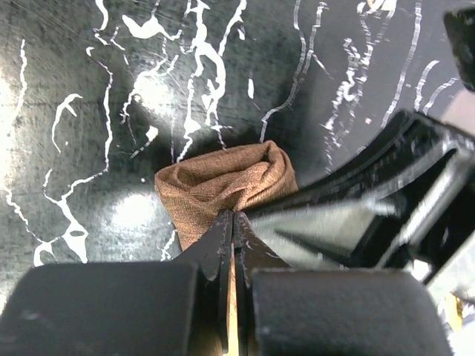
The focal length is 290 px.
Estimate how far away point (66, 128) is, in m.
0.129
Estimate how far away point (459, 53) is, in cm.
13.0
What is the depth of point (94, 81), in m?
0.127
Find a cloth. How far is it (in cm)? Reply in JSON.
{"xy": [241, 177], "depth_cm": 14.6}
